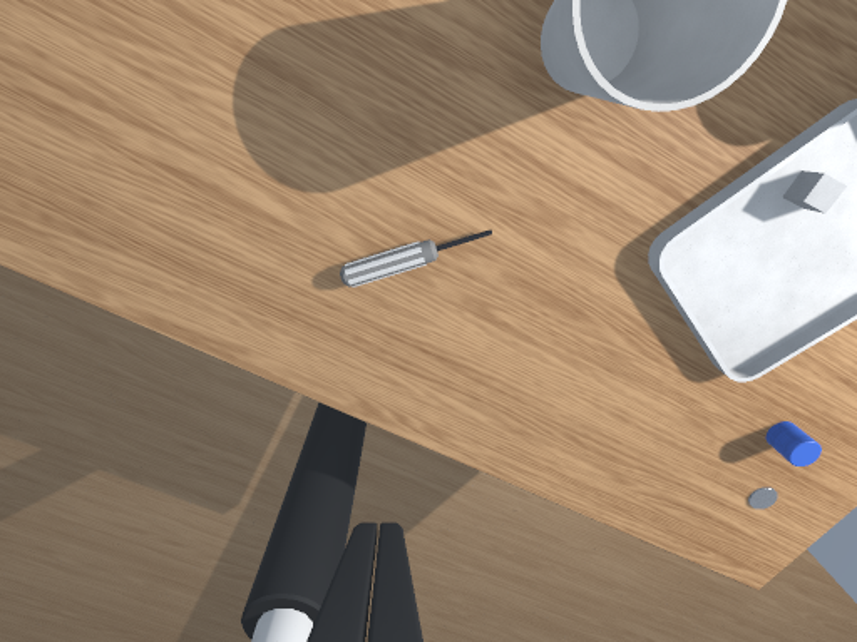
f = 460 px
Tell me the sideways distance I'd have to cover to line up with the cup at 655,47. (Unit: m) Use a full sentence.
Lining my fingers up with the cup at 655,47 takes a sideways move of 0.142m right.
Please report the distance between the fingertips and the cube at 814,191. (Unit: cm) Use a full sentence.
The cube at 814,191 sits 35.2cm from the gripper's fingertips.
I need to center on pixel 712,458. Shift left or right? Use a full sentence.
To center on pixel 712,458, the arm must translate right.
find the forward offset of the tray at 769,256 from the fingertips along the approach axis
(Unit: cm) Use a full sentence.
The fingertips would draw even with the tray at 769,256 after a forward move of 24.7cm.
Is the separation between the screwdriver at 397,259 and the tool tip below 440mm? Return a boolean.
True
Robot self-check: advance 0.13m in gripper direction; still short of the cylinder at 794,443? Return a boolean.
True
